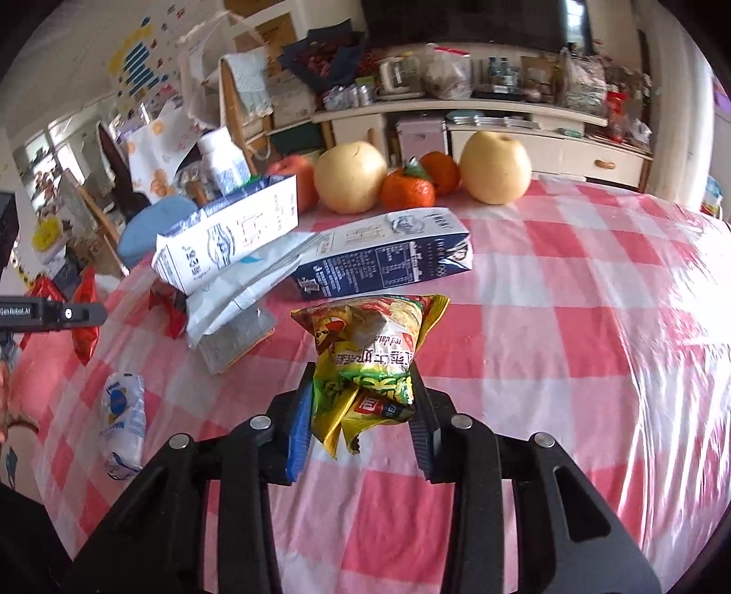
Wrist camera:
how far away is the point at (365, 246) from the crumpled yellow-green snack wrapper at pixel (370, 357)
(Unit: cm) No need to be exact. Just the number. 10
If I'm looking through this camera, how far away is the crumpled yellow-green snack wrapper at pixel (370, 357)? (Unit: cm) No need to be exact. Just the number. 10
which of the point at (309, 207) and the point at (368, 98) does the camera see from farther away point at (368, 98)
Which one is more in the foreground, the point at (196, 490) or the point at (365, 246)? point at (196, 490)
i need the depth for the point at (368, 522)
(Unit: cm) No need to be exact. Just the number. 10
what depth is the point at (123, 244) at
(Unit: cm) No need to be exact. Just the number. 54
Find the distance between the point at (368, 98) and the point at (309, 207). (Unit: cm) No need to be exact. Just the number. 106
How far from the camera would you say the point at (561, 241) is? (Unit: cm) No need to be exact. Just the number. 20
